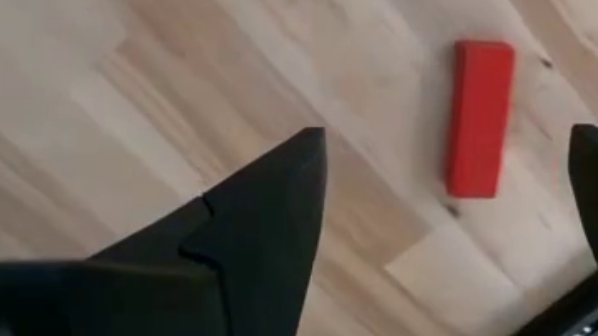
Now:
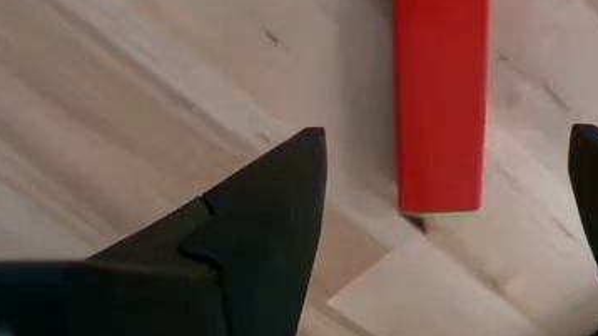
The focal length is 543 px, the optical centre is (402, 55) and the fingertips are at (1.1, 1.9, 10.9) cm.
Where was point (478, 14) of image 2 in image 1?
[507, 76]
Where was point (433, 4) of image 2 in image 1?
[483, 69]
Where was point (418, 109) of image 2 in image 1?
[468, 130]
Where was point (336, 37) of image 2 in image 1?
[420, 86]
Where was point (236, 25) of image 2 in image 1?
[360, 74]
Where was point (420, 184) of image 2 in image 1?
[462, 179]
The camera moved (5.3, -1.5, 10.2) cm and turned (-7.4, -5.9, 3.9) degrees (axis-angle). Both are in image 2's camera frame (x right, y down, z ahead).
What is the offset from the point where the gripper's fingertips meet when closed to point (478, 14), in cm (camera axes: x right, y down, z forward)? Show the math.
Same point in image 1: (507, 76)
Lens distortion: small
With the camera's turn undone = (507, 76) rotated by (7.4, 5.9, -3.9) degrees = (566, -4)
Shift in x = 566 - 478 = 88 px
Pixels from centre = 566 - 402 = 164 px
Depth = (focal length × move right - pixels from centre × move ahead) / shift = (543 × 5.3 - 164 × 10.2) / 88 = (2877.9 - 1672.8) / 88 = 1205.1 / 88 = 13.7 cm
Right of the camera = (x - centre x) × depth / focal length = (478 - 402) × 13.7 / 543 = 1.9 cm
Down from the camera = (y - centre y) × depth / focal length = (14 - 55) × 13.7 / 543 = -1.0 cm
From the fingertips = (right, down, depth) - fingertips = (1.9, -1.0, 13.7) - (1.1, 1.9, 10.9) = (0.8, -2.9, 2.8) cm
Would closing now pinch that exact spot? no
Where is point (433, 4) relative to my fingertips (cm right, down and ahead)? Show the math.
Same point in image 1: (483, 69)
Lens distortion: small
With the camera's turn undone = (483, 69) rotated by (7.4, 5.9, -3.9) degrees = (540, -9)
Shift in x = 540 - 433 = 107 px
Pixels from centre = 540 - 402 = 138 px
Depth = (focal length × move right - pixels from centre × move ahead) / shift = (543 × 5.3 - 138 × 10.2) / 107 = (2877.9 - 1407.6) / 107 = 1470.3 / 107 = 13.7 cm
Right of the camera = (x - centre x) × depth / focal length = (433 - 402) × 13.7 / 543 = 0.8 cm
Down from the camera = (y - centre y) × depth / focal length = (4 - 55) × 13.7 / 543 = -1.3 cm
From the fingertips = (right, down, depth) - fingertips = (0.8, -1.3, 13.7) - (1.1, 1.9, 10.9) = (-0.3, -3.2, 2.8) cm
Would closing now pinch that exact spot? no
